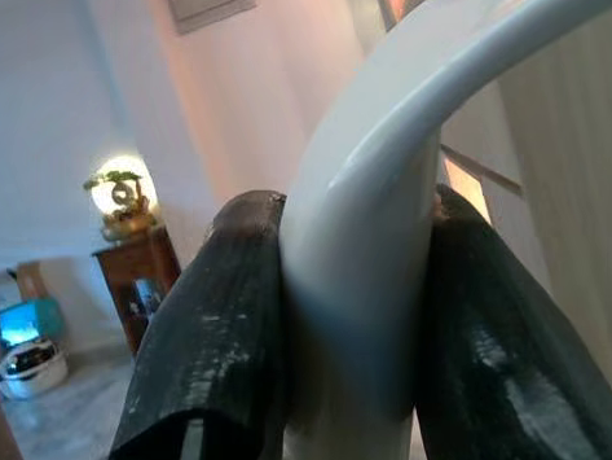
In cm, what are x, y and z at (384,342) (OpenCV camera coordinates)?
(1.0, 1.4, 6.8)

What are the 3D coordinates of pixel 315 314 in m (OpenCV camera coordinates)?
(0.001, 0.010, 0.067)

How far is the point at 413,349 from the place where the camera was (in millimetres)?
70

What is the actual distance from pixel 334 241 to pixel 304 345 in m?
0.016

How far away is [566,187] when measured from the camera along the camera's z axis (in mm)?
751

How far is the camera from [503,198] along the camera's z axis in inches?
36.13

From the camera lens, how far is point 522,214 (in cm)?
82.0

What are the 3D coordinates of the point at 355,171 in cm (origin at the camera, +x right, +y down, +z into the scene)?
(0.5, -0.7, 5.9)

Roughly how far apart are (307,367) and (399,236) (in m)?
0.022

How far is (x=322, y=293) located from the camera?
0.214ft

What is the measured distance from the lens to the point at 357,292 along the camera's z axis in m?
0.064

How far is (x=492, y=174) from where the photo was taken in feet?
3.159

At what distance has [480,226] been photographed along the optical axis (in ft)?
0.238

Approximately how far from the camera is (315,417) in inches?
2.98

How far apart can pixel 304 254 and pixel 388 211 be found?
12 mm
